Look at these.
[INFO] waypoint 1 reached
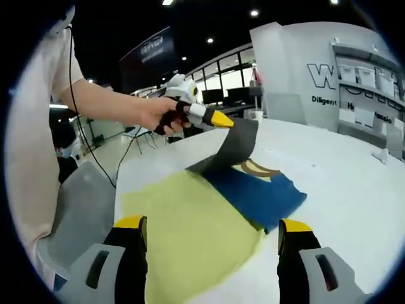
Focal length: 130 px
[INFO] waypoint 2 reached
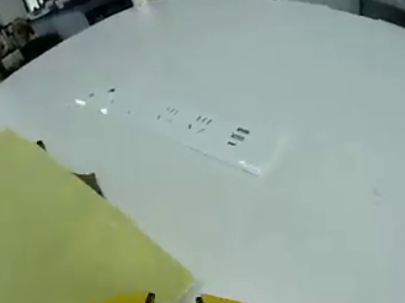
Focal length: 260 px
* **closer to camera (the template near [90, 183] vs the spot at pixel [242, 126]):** The template near [90, 183].
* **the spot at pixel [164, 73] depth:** 35.9 cm.
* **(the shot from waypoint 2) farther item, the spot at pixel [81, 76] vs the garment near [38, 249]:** The spot at pixel [81, 76].
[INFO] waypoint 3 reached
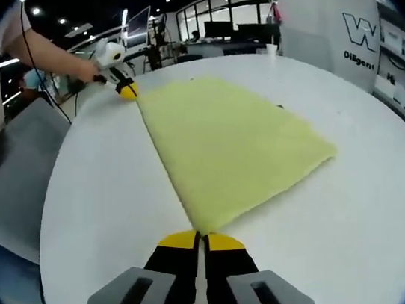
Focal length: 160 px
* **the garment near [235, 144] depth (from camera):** 19.4 cm.
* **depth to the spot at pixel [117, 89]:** 34.9 cm.
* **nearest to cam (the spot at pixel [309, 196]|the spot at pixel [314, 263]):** The spot at pixel [314, 263].
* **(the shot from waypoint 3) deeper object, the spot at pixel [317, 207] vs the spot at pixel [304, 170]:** The spot at pixel [304, 170].
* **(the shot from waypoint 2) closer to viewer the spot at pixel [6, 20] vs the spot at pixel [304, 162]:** The spot at pixel [304, 162].
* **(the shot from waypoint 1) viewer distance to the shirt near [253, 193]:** 30.7 cm.
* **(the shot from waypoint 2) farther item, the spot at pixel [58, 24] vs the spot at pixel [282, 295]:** The spot at pixel [58, 24].
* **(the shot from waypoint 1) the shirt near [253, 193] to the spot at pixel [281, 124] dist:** 76.8 cm.
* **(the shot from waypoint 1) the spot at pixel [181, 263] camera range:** 17.6 cm.
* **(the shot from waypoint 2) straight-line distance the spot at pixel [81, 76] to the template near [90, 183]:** 28.1 cm.
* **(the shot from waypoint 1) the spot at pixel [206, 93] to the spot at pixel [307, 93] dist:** 214.9 cm.
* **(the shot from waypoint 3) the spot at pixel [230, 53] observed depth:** 192.7 cm.
